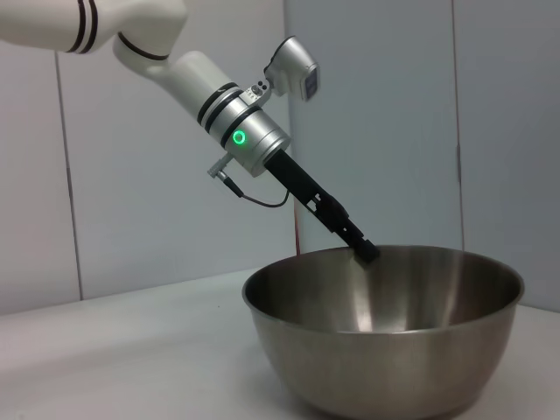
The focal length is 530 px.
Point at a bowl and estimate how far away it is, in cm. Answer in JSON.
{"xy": [395, 339], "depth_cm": 33.5}
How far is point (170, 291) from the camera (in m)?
0.851
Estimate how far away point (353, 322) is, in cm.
51.6
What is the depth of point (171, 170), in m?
0.890
